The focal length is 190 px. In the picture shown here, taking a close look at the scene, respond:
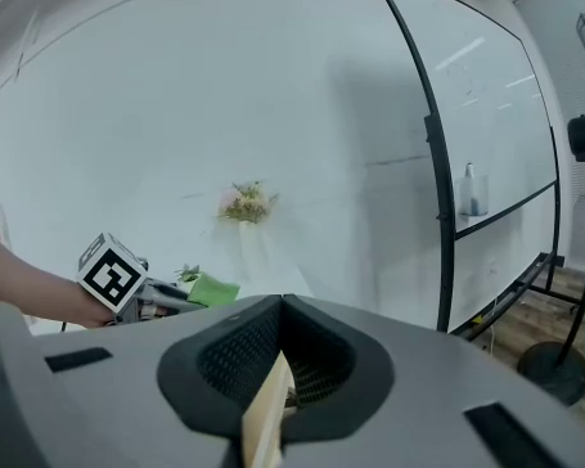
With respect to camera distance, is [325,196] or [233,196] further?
[325,196]

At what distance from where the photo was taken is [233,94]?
22.40 inches

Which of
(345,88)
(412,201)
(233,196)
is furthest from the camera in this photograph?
(412,201)

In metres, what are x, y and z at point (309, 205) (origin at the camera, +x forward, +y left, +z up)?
(0.683, -0.060, 0.102)

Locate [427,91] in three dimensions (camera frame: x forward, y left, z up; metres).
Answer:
(0.364, -0.362, 0.355)

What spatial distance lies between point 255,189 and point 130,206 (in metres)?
0.485

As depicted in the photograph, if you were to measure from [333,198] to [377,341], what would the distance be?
2.159 feet

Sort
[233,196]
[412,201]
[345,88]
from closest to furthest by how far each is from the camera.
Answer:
[233,196]
[345,88]
[412,201]

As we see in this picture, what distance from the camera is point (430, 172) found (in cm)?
74.5

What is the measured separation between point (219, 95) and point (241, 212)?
0.450 meters

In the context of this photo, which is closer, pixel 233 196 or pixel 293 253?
pixel 233 196

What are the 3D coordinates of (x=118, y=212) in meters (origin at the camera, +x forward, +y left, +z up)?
(0.579, 0.652, 0.055)

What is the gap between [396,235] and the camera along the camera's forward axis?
764 millimetres

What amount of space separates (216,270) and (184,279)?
121 millimetres

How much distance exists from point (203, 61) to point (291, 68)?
34.9 cm

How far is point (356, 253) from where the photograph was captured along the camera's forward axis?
745mm

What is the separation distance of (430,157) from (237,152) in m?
0.835

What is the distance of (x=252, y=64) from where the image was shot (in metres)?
0.554

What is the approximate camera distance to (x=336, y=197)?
2.276 ft

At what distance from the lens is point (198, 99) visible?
0.552 meters

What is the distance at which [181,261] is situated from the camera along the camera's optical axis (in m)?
0.648

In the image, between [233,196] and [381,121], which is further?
[381,121]

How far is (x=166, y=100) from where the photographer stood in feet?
1.743
